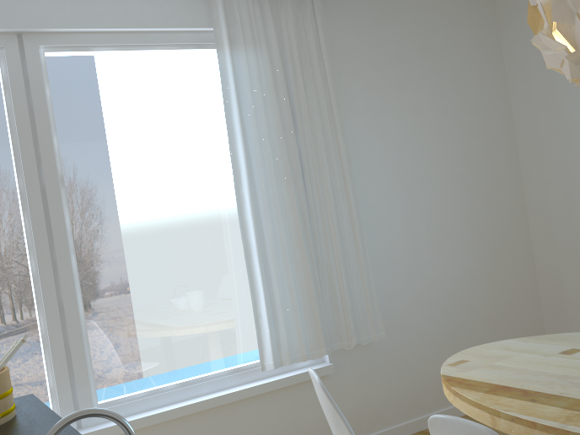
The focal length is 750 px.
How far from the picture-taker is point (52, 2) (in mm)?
3669

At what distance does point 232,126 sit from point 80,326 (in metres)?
1.28

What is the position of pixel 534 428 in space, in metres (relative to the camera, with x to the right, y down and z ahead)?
(0.69, 0.60, 2.07)

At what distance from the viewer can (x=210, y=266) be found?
4039 millimetres

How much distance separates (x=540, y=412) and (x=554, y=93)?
3.03 meters

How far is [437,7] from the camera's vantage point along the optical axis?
4768 mm

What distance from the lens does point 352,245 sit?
4275 mm

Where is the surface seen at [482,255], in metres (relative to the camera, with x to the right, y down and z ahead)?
(1.26, 0.25, 4.80)

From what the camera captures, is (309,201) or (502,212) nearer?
(309,201)

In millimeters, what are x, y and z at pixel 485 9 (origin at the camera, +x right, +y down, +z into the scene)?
(1320, -1407, 4958)

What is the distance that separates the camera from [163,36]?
3975 mm

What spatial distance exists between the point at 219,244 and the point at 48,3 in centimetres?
147

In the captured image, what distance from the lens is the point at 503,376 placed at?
2603 millimetres

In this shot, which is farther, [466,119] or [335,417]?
[466,119]

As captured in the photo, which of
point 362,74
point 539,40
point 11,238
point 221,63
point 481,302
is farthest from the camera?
point 481,302

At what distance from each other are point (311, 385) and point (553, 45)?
8.39 ft

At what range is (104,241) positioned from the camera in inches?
149

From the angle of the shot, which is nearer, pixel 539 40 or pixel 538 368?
pixel 539 40

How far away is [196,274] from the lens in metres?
4.01

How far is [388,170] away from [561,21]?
2.44m

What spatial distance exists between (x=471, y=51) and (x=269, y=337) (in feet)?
7.76

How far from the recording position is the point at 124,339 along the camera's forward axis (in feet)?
12.5

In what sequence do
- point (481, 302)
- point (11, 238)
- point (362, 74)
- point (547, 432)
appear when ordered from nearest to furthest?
point (547, 432)
point (11, 238)
point (362, 74)
point (481, 302)
